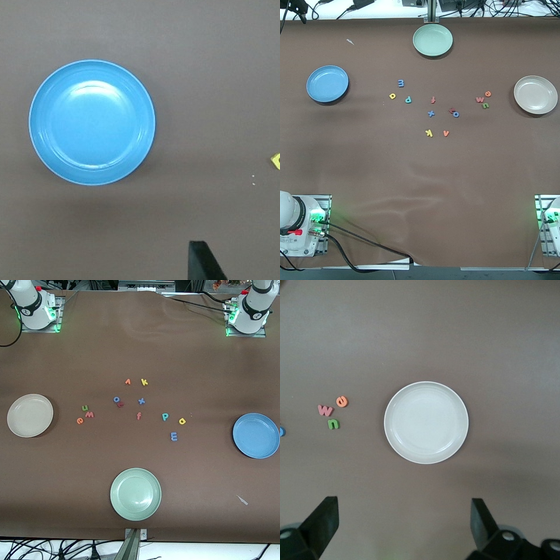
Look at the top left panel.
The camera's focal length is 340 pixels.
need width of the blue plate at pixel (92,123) 197 mm.
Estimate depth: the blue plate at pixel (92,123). 554 mm.
